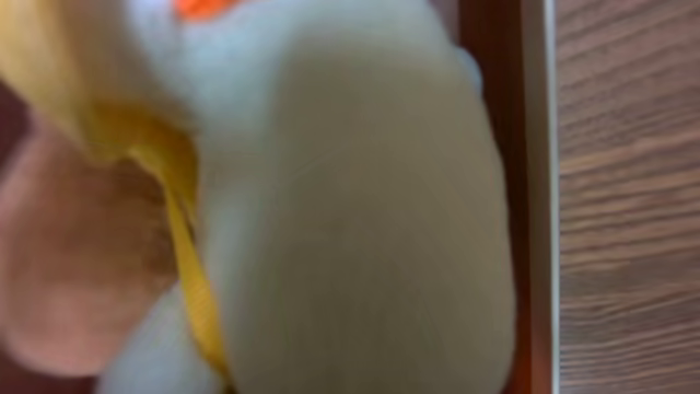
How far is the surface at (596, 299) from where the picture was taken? About 16.9 centimeters from the camera.
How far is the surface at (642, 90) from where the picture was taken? About 14.7 centimeters from the camera.
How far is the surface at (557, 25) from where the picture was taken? About 14.7 centimeters from the camera.
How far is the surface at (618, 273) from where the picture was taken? About 16.4 centimeters from the camera.
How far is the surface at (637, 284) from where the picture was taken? About 16.4 centimeters from the camera.
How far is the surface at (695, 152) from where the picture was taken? About 14.9 centimeters from the camera.
